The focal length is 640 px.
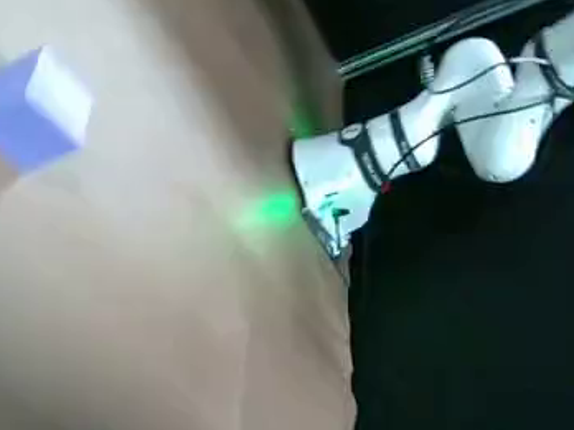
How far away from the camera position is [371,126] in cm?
109.9

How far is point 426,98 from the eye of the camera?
3.507 ft

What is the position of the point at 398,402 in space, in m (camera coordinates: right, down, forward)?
(0.177, 0.299, 0.996)

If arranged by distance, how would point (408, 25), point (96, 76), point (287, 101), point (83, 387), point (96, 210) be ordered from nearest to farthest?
point (83, 387) → point (96, 210) → point (96, 76) → point (287, 101) → point (408, 25)

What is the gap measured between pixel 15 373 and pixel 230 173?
1.586 feet

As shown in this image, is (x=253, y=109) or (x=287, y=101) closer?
(x=253, y=109)

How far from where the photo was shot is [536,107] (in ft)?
3.214

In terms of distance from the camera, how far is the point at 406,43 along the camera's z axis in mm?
1671

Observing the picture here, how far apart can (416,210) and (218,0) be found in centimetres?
52.9

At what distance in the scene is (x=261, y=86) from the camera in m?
1.130

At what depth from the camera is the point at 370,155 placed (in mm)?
1080

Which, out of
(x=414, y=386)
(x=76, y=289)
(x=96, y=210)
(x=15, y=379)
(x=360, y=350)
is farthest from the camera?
(x=360, y=350)

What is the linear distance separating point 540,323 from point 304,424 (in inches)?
16.02

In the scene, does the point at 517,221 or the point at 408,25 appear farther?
the point at 408,25

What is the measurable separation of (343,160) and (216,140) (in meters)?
0.283

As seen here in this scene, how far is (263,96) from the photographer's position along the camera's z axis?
1.120 metres

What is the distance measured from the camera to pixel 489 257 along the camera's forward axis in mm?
1090

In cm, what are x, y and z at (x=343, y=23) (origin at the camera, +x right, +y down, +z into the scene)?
(14.9, -49.5, 167.3)

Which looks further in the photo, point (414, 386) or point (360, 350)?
point (360, 350)

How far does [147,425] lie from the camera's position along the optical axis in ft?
1.842

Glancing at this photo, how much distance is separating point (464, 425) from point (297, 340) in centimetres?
28.1

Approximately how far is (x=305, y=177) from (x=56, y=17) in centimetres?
55.4

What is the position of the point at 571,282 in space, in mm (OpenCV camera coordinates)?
(453, 107, 984)
